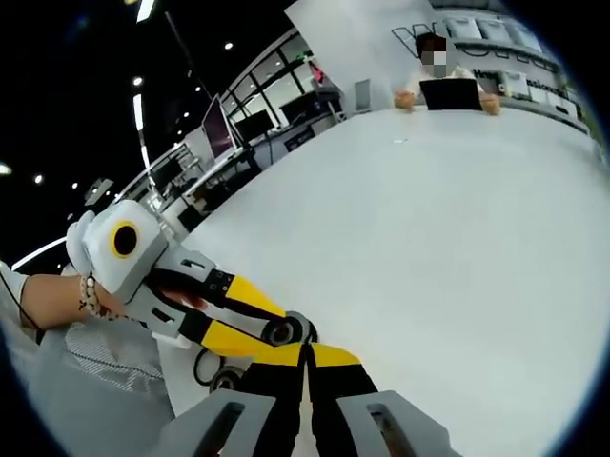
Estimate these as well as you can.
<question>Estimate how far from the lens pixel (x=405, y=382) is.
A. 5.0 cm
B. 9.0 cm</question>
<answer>B.</answer>
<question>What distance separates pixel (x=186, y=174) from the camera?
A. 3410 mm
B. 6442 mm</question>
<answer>A.</answer>
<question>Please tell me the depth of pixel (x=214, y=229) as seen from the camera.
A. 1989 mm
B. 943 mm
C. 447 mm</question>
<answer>C.</answer>
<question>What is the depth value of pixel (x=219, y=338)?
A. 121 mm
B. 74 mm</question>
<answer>A.</answer>
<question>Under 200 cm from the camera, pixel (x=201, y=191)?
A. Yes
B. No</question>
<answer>B.</answer>
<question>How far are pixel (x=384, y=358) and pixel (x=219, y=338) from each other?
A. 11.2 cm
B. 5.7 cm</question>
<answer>A.</answer>
